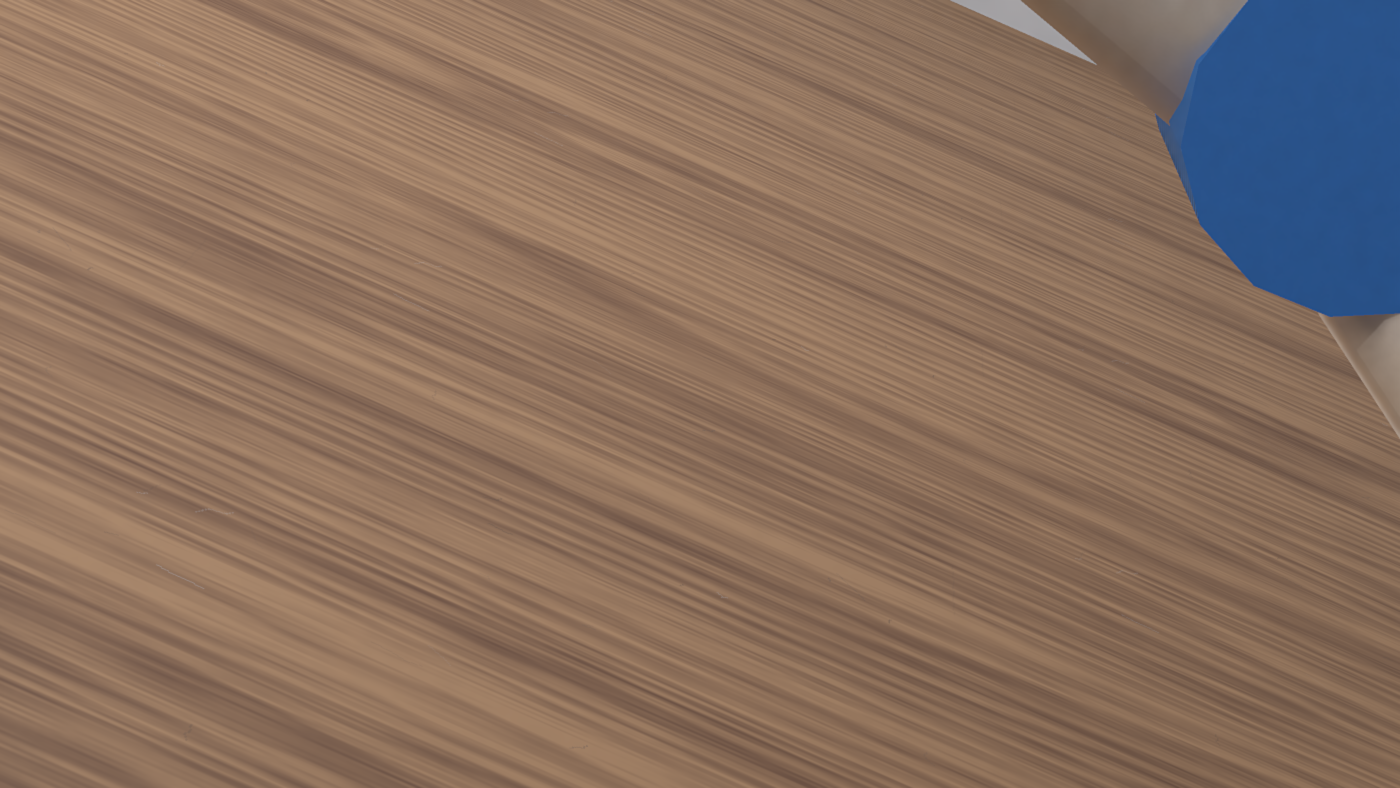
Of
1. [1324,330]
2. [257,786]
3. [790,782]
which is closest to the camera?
[257,786]

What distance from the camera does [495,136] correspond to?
1.51 metres

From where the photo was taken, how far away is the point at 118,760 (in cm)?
80.4

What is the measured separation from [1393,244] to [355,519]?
1.829 feet

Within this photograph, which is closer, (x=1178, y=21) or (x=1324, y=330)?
(x=1178, y=21)

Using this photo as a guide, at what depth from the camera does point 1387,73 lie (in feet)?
1.64

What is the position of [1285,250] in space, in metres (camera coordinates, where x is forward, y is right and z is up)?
(0.510, 0.100, 0.025)

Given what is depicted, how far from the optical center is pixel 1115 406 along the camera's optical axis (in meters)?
1.51

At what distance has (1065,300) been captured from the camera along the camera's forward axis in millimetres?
1668

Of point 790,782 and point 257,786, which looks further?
point 790,782

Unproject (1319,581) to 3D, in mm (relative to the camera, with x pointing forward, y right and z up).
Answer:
(1382, 287, -87)

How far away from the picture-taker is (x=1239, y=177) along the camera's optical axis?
19.93 inches

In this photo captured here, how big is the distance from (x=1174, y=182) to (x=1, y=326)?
121.0 centimetres

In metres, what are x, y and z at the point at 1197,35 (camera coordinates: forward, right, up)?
(0.500, 0.083, 0.060)

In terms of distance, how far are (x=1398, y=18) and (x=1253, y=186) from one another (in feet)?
0.12

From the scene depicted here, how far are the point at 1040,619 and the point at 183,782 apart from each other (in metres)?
0.47

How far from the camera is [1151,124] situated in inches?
89.00

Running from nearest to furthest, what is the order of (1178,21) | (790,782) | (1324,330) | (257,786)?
(1178,21) → (257,786) → (790,782) → (1324,330)

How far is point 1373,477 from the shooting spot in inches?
62.53

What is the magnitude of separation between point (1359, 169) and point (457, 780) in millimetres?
435

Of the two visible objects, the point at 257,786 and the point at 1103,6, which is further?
the point at 257,786

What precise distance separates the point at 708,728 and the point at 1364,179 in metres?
0.50

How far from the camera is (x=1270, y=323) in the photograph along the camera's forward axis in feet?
5.97
